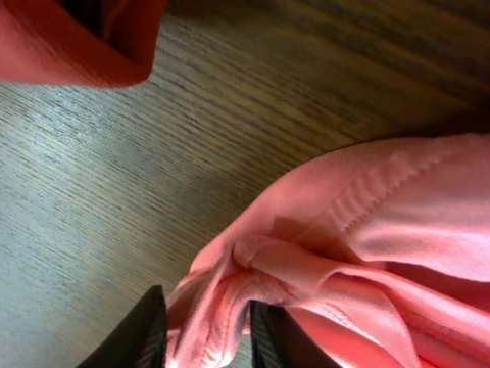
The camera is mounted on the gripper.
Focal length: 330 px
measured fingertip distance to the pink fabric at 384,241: 2.0 inches
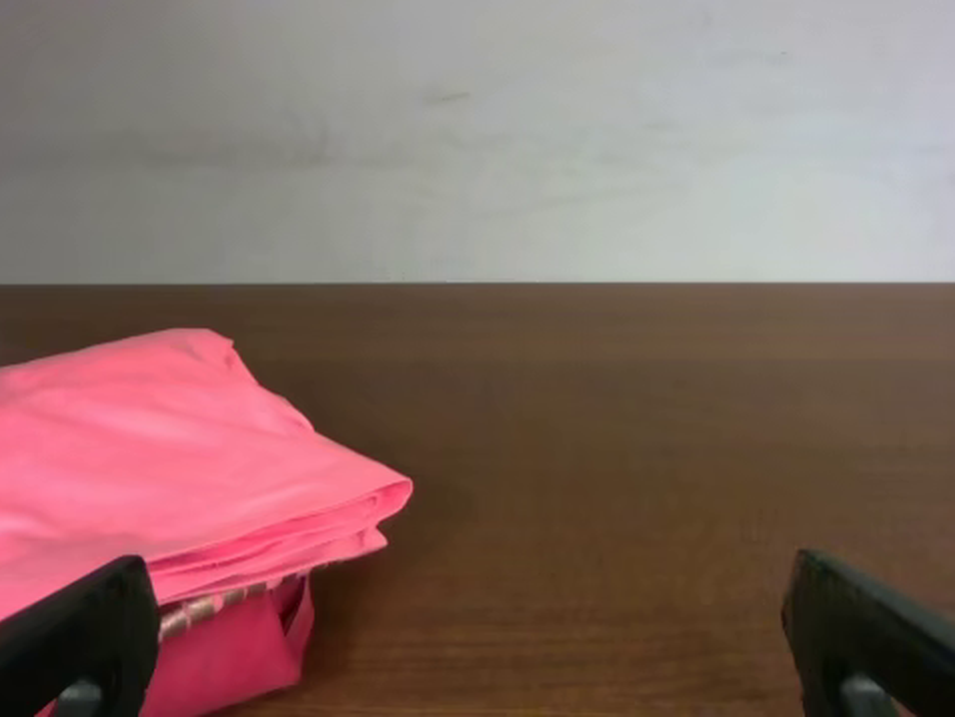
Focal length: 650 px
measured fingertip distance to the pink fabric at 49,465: 9.5 inches
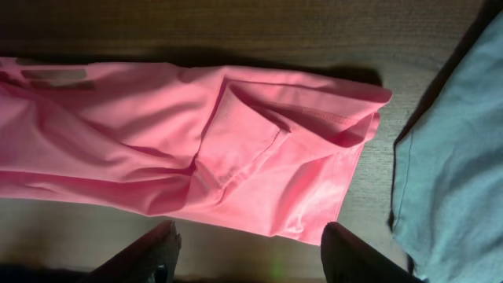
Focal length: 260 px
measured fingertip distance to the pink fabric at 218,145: 4.8 inches
